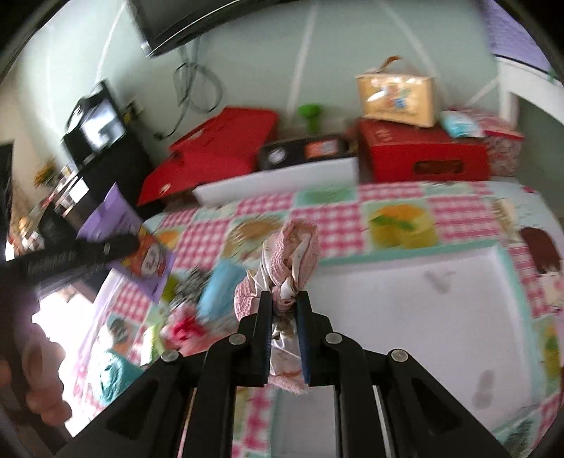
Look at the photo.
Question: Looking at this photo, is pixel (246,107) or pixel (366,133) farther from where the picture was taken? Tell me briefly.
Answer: Looks like pixel (246,107).

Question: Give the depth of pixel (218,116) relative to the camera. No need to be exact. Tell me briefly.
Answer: About 58 cm from the camera.

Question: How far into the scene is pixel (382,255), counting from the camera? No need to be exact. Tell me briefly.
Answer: 24 cm.

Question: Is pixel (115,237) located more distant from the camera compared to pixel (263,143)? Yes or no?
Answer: no

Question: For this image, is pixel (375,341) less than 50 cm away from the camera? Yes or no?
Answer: yes

